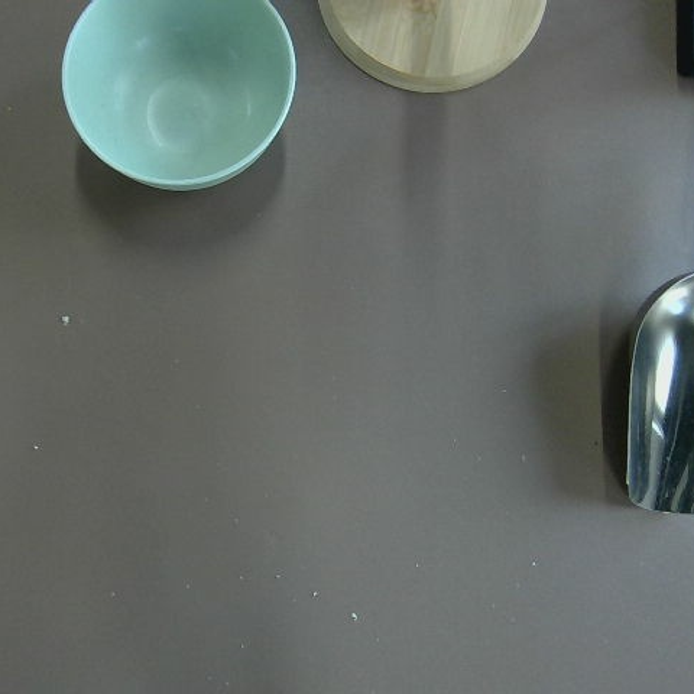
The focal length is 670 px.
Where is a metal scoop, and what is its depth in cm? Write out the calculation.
Pixel: (671, 425)
Endpoints: (670, 285), (670, 511)
Span in the image = 511 - 285 = 226 px
Real span ~ 13.4 cm
Distance = focal length * real span / span in the image = 670 * 13.4 / 226 = 39.7 cm
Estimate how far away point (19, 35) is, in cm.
44.8
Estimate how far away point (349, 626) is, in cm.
40.5
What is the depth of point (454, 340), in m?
0.42
